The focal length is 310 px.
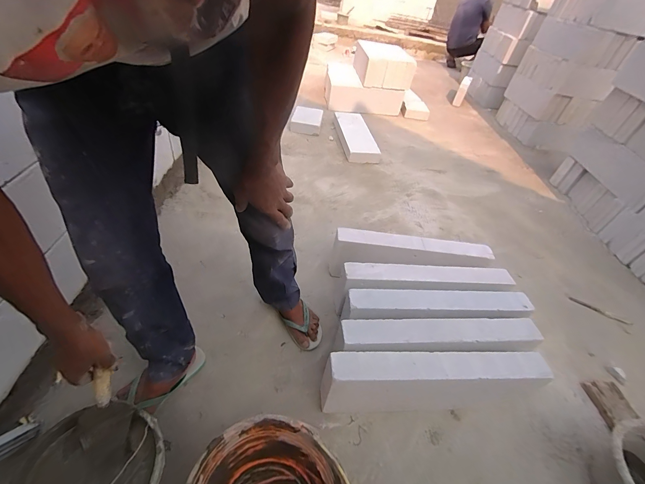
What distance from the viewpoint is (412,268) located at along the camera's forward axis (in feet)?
3.367

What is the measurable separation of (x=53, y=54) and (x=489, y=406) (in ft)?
3.771

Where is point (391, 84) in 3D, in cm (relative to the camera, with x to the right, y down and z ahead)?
(48.5, -110.6, 215.0)

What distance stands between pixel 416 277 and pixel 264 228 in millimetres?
566

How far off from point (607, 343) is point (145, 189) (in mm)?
1523

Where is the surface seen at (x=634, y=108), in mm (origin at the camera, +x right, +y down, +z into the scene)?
(1434, -613, 1408)

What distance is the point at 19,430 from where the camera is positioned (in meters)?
0.676

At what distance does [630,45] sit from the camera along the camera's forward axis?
1.542m

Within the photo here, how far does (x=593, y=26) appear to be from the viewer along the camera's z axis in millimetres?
1763

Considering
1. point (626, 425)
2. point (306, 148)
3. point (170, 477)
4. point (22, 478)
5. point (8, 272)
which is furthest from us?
point (306, 148)

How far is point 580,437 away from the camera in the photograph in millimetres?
855

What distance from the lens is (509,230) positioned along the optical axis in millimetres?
1541

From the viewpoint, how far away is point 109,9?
0.225m

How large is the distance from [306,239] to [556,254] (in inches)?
46.20

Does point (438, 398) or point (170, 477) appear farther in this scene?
point (438, 398)

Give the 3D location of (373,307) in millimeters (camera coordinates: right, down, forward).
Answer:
(149, 189, 887)

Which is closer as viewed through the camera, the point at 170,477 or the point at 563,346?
the point at 170,477

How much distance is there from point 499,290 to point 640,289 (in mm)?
860

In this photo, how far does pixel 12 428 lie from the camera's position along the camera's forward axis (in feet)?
2.254

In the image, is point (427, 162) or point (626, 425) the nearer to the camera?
point (626, 425)

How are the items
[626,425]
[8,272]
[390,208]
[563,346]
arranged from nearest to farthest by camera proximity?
[8,272]
[626,425]
[563,346]
[390,208]

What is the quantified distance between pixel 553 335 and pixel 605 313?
0.301 metres

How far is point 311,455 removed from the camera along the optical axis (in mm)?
654
